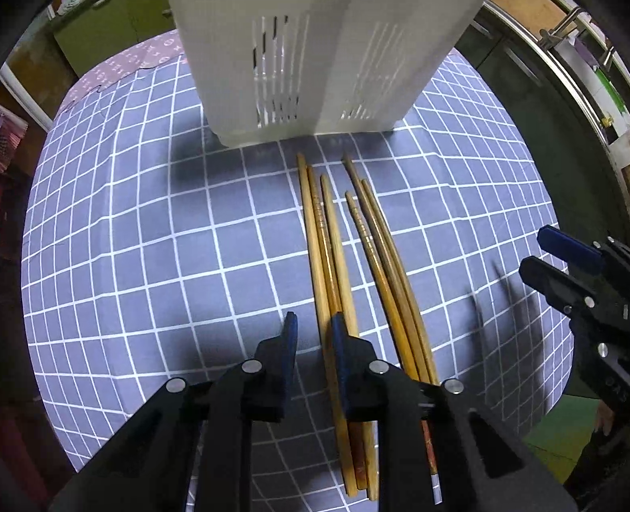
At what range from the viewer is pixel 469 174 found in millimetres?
175

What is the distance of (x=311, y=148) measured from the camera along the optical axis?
0.16 m

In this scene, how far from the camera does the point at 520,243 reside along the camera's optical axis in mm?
172

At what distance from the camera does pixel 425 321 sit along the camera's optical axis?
145 millimetres

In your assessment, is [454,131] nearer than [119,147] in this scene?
No

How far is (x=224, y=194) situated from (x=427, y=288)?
14.3 cm

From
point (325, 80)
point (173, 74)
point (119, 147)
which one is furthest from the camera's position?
point (173, 74)

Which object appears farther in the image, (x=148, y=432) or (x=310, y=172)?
(x=310, y=172)

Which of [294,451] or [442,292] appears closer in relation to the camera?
[294,451]

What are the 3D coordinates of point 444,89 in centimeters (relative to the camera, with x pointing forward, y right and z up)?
(19.8, 14.3, 18.4)

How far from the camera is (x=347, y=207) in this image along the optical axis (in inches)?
5.99

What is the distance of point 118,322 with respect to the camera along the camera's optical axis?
0.12 metres

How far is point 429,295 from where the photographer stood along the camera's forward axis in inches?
5.85

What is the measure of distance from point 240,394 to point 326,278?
8.6cm

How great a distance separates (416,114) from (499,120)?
0.15 meters

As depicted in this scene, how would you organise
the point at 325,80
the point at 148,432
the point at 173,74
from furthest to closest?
the point at 173,74 → the point at 325,80 → the point at 148,432

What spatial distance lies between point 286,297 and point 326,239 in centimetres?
4.0

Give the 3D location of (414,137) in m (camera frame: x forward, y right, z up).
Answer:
(0.171, 0.080, 0.096)

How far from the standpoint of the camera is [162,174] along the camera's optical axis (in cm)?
14.0

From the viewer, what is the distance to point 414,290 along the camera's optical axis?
148 mm

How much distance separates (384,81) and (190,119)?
142 mm

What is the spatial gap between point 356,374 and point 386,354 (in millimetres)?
71

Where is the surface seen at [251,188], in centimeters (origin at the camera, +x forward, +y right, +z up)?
(14.6, -4.0, 4.2)
